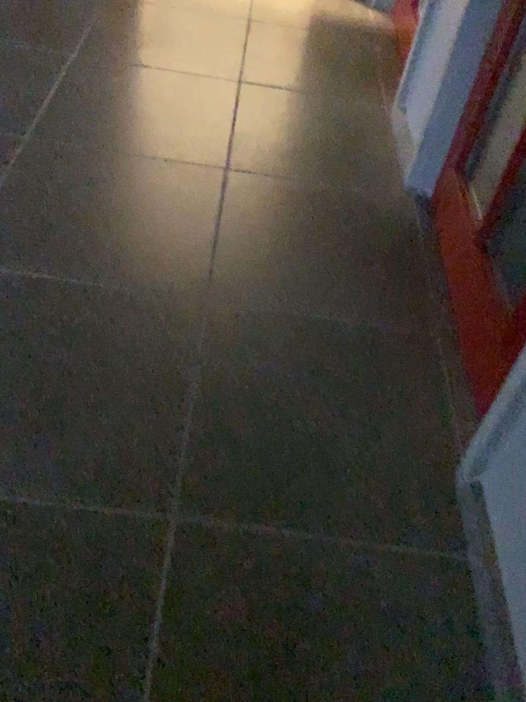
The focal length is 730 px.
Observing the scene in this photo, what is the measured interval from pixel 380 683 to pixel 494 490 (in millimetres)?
440

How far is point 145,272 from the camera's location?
2039 millimetres

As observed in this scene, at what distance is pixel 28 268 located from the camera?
1973 mm

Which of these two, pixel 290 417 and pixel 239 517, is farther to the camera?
pixel 290 417

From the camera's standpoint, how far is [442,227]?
221 centimetres

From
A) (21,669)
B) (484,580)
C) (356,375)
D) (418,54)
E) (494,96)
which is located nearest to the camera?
(21,669)

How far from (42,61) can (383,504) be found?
7.47 feet

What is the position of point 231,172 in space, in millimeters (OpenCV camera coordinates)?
(-106, -613, 2493)

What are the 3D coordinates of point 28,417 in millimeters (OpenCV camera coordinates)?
(-519, 147, 1615)

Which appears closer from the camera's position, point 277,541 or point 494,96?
point 277,541

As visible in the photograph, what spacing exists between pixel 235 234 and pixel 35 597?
1.25 meters

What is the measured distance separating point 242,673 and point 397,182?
1827mm

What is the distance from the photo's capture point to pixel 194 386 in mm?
1756

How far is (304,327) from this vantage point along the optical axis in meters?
1.98

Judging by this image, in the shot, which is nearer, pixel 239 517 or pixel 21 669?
pixel 21 669

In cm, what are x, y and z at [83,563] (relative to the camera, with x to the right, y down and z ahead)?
(-34, 40, 140)

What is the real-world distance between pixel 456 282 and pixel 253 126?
1.11 meters

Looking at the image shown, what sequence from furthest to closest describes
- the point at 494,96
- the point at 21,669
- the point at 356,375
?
the point at 494,96 > the point at 356,375 > the point at 21,669

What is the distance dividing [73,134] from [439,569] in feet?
6.14

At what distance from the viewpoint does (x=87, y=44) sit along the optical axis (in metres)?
3.07

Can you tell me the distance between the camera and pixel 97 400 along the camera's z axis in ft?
5.50

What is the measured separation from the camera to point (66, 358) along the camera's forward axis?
175cm

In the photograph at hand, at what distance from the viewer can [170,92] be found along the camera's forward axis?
286 centimetres
